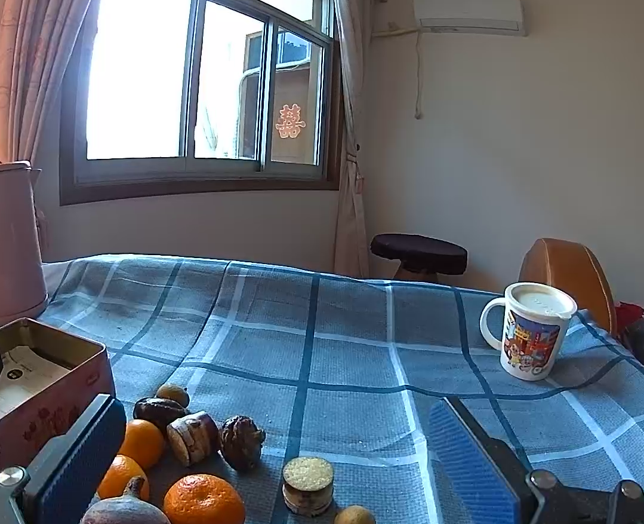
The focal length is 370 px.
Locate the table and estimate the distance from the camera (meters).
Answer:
(332, 334), 0.452 meters

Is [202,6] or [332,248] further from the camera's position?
[332,248]

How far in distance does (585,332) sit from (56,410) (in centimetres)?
60.6

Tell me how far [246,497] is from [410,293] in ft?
1.184

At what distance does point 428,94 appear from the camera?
2.335 meters

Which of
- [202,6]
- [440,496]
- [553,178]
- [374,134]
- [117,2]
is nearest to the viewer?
[440,496]

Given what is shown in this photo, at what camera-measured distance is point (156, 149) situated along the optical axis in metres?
1.414

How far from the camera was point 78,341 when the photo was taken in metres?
0.290

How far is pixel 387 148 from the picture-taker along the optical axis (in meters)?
2.570

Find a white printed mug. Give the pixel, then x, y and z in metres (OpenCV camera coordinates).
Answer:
[529,337], at (0.243, 0.081, 0.371)

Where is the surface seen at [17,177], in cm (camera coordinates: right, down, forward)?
(-40.7, -12.8, 36.2)

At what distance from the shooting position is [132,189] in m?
1.248

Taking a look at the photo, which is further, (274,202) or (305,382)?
(274,202)

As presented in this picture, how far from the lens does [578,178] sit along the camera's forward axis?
1.890 metres

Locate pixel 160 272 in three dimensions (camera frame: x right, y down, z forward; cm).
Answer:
(-23.7, 1.3, 50.6)

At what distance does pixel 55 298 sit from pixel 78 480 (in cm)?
53.3

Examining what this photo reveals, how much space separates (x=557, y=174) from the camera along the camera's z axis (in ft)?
6.437

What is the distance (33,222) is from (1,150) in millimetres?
674

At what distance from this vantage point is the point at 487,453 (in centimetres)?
7.6
